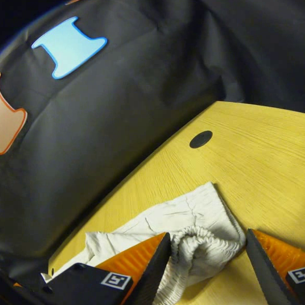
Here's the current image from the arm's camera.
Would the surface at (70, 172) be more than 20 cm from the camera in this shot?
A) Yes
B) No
A
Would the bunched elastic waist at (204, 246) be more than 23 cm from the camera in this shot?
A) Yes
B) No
B
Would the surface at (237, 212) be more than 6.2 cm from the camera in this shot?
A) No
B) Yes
B
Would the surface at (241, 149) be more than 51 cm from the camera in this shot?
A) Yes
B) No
B
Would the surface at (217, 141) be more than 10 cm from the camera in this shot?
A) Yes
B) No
A
